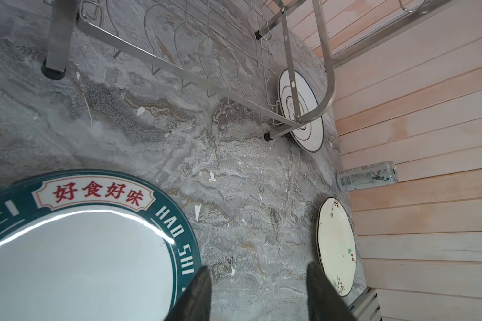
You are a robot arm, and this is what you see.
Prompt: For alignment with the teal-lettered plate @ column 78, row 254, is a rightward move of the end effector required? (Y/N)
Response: N

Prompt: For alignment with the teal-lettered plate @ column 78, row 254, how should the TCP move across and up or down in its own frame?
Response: 152 mm left, 68 mm down

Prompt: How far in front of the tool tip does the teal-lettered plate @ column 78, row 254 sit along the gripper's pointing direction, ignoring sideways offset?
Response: 70 mm

